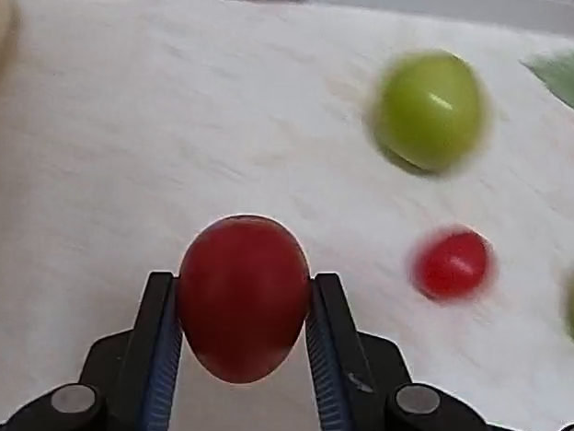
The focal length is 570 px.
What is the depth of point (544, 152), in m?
0.264
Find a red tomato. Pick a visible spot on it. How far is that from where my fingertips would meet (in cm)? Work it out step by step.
Where the fingertips would meet: at (244, 305), depth ~ 12.9 cm
Red tomato: at (245, 275), depth ~ 10.0 cm
Forward = object depth - fingertip depth = 10.0 - 12.9 = -2.9 cm
Right of the fingertips ~ 0.0 cm
Down from the fingertips ~ -1.4 cm
Straight-line distance = sqrt(forward**2 + right**2 + down**2) = sqrt((-2.9)**2 + 0.0**2 + (-1.4)**2) = 3.2 cm
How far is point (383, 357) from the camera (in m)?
0.084
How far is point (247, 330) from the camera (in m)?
0.100
